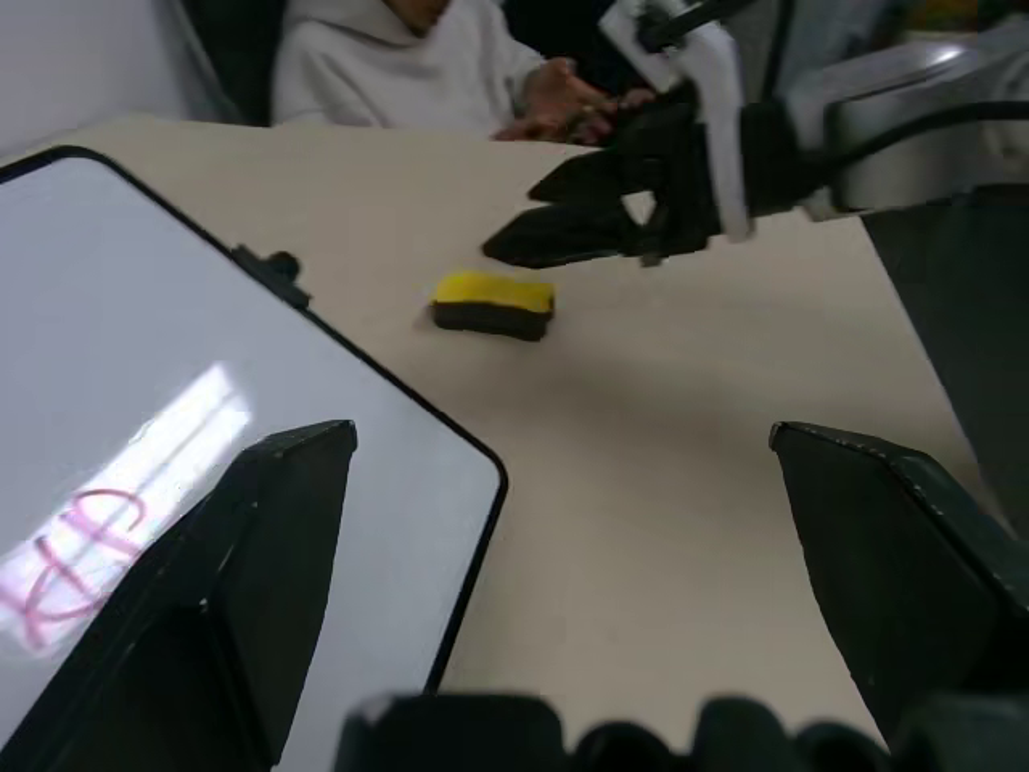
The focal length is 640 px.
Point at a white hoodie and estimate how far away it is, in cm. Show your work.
Pixel: (351, 68)
Endpoints: (279, 54), (532, 70)
Apparent span = √((532 − 279)² + (70 − 54)²) = 254 px
Real span ≈ 35.1 cm
Distance = focal length × real span / apparent span = 640 × 35.1 / 254 = 88.4 cm
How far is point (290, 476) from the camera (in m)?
0.07
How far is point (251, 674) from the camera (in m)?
0.06
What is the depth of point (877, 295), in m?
0.40
